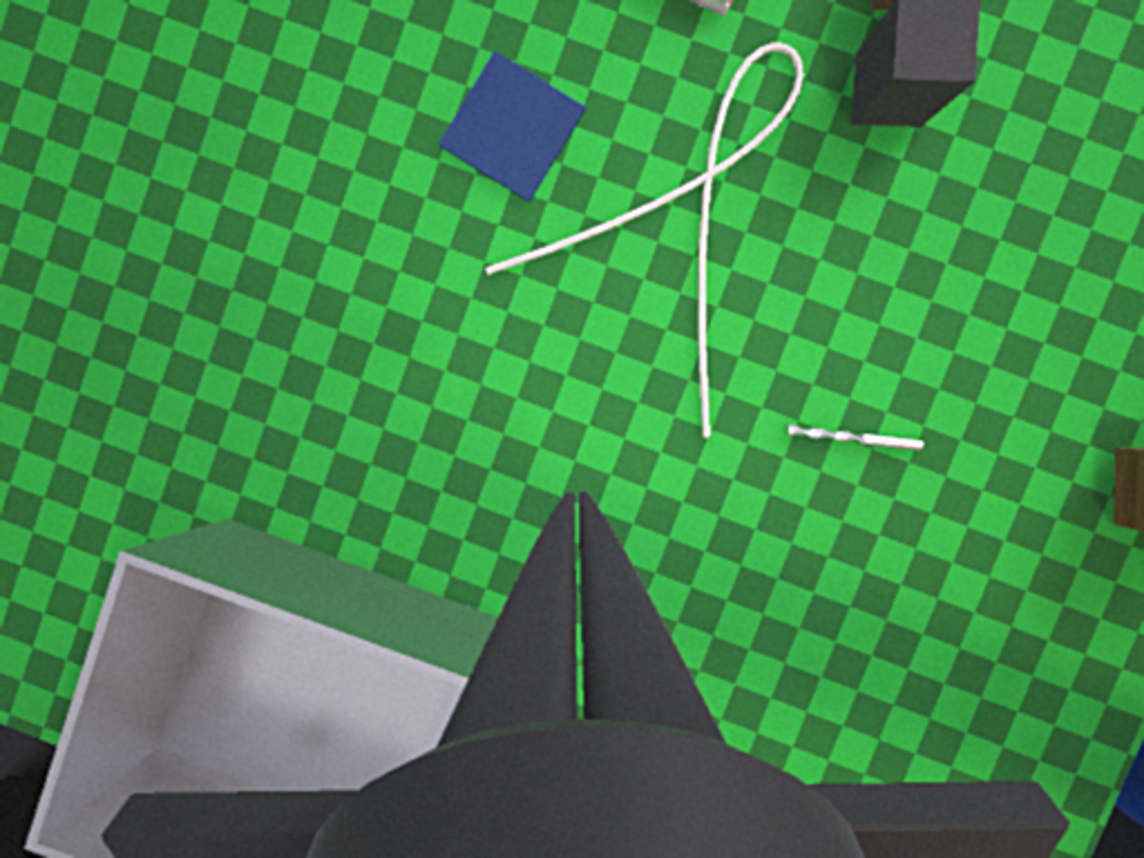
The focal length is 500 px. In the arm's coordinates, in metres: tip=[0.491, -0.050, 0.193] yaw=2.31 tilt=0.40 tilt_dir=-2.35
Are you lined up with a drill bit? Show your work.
Drill bit: at (861, 439)
Spot straight below the gripper: (581, 454)
Error right in the picture ≈ 0.191 m
Error up in the picture ≈ 0.007 m
Picture right, in the arm's axes = (cos(yaw), sin(yaw)) = (cos(2.31), sin(2.31)) = (-0.674, 0.739)
Picture up, in the arm's axes = (-sin(yaw), cos(yaw)) = (-0.739, -0.674)
Move = error right × picture right + error up × picture up = 0.191 × (-0.674, 0.739) + 0.007 × (-0.739, -0.674) = (-0.134, 0.136) m
Goal = tip + move = (0.491, -0.050) + (-0.134, 0.136) = (0.357, 0.086) m
Length of the move = √((-0.134)² + 0.136²) = 0.191 m
Lined up (within 0.02 m)? 0.191 ≥ 0.02, so no
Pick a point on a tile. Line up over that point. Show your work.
Tile: at (512, 126)
Spot straight below the gripper: (581, 454)
Error right in the picture ≈ -0.042 m
Error up in the picture ≈ 0.225 m
Picture right, in the arm's axes = (cos(yaw), sin(yaw)) = (cos(2.31), sin(2.31)) = (-0.674, 0.739)
Picture up, in the arm's axes = (-sin(yaw), cos(yaw)) = (-0.739, -0.674)
Move = error right × picture right + error up × picture up = -0.042 × (-0.674, 0.739) + 0.225 × (-0.739, -0.674) = (-0.138, -0.183) m
Goal = tip + move = (0.491, -0.050) + (-0.138, -0.183) = (0.353, -0.233) m
Length of the move = √((-0.138)² + (-0.183)²) = 0.229 m
Lined up before the move (within 0.02 m)? 0.229 ≥ 0.02, so no
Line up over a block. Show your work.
Block: at (914, 61)
Spot straight below the gripper: (581, 454)
Error right in the picture ≈ 0.200 m
Error up in the picture ≈ 0.229 m
Picture right, in the arm's axes = (cos(yaw), sin(yaw)) = (cos(2.31), sin(2.31)) = (-0.674, 0.739)
Picture up, in the arm's axes = (-sin(yaw), cos(yaw)) = (-0.739, -0.674)
Move = error right × picture right + error up × picture up = 0.200 × (-0.674, 0.739) + 0.229 × (-0.739, -0.674) = (-0.304, -0.007) m
Goal = tip + move = (0.491, -0.050) + (-0.304, -0.007) = (0.187, -0.057) m
Length of the move = √((-0.304)² + (-0.007)²) = 0.304 m
Lined up before the move (within 0.02 m)? 0.304 ≥ 0.02, so no
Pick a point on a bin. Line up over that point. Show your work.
Bin: at (249, 680)
Spot straight below the gripper: (581, 454)
Error right in the picture ≈ -0.243 m
Error up in the picture ≈ -0.158 m
Picture right, in the arm's axes = (cos(yaw), sin(yaw)) = (cos(2.31), sin(2.31)) = (-0.674, 0.739)
Picture up, in the arm's axes = (-sin(yaw), cos(yaw)) = (-0.739, -0.674)
Move = error right × picture right + error up × picture up = -0.243 × (-0.674, 0.739) + (-0.158) × (-0.739, -0.674) = (0.281, -0.073) m
Goal = tip + move = (0.491, -0.050) + (0.281, -0.073) = (0.772, -0.123) m
Length of the move = √(0.281² + (-0.073)²) = 0.290 m
Lined up before the move (within 0.02 m)? 0.290 ≥ 0.02, so no
